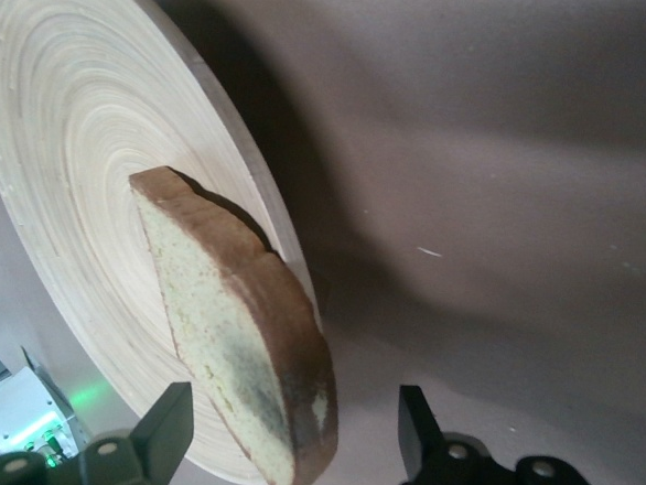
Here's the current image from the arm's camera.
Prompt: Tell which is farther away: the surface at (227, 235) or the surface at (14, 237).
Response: Of the pair the surface at (227, 235) and the surface at (14, 237), the one farther out is the surface at (14, 237).

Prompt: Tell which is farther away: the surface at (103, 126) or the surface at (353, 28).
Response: Of the pair the surface at (103, 126) and the surface at (353, 28), the one farther out is the surface at (103, 126).

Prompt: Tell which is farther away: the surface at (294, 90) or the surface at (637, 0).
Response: Of the pair the surface at (294, 90) and the surface at (637, 0), the one farther out is the surface at (294, 90).

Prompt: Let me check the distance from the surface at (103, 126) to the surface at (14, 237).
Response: A straight line from the surface at (103, 126) to the surface at (14, 237) would be 14.0 inches long.

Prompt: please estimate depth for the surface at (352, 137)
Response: The camera sees the surface at (352, 137) at a depth of 5.9 inches.

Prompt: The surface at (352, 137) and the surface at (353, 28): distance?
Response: distance from the surface at (352, 137) to the surface at (353, 28) is roughly 1.4 inches

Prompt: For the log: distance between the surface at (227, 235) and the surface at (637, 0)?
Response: Going straight from the surface at (227, 235) to the surface at (637, 0) covers 5.0 inches.

